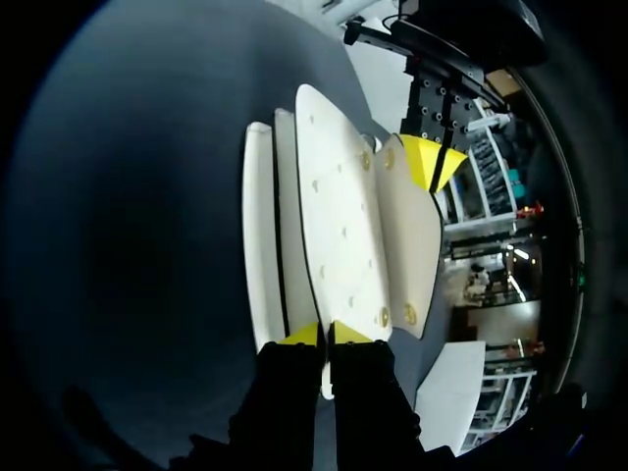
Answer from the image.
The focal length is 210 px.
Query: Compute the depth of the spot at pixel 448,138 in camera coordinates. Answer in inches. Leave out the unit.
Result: 4.8
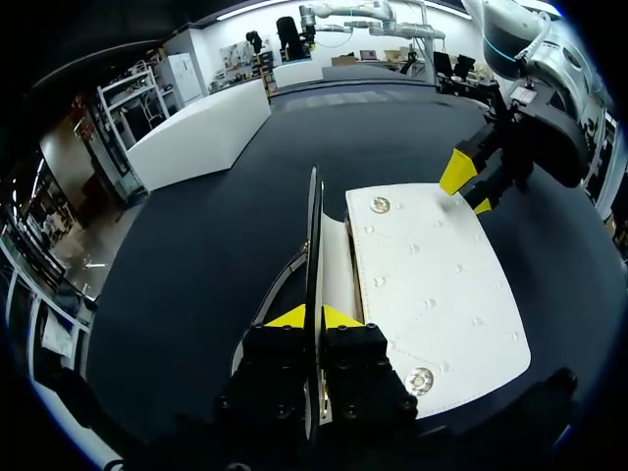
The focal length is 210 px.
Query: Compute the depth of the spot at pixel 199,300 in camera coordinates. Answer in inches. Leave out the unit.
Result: 8.6
